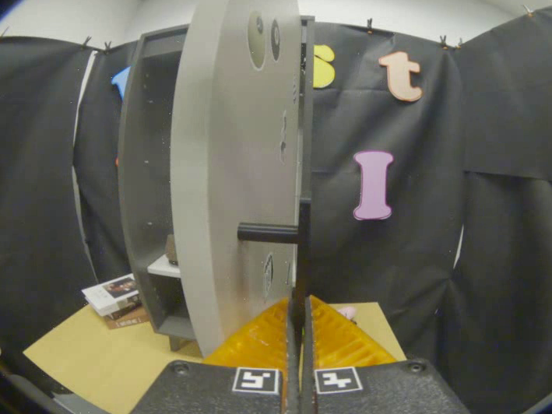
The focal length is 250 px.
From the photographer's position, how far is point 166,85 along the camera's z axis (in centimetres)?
54.9

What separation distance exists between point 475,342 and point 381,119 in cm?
117.1

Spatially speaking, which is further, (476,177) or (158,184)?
(476,177)

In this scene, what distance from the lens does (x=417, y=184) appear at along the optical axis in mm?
959

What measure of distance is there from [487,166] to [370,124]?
0.531m

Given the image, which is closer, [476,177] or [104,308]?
[104,308]

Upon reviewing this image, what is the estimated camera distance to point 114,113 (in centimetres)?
97.9

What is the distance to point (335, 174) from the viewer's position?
976 mm

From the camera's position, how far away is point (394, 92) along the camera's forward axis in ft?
2.937

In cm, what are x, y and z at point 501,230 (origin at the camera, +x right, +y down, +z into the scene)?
(83.1, 10.2, 66.7)

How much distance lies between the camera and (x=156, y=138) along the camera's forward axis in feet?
1.855

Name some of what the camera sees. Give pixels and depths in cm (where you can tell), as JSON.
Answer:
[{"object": "tan floor mat", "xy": [115, 361], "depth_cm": 50.4}, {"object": "pale shelf", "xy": [163, 268], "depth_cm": 54.8}, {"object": "shoe cabinet door", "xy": [223, 166]}, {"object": "slim black handle", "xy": [303, 260]}]

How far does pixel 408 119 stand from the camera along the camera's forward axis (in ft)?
2.980

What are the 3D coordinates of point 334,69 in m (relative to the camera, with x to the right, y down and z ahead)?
(0.233, -0.665, 0.908)

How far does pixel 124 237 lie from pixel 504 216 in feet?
3.870

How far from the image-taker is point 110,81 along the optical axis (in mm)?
975

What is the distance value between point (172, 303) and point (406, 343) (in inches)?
48.41

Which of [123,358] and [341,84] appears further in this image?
[341,84]
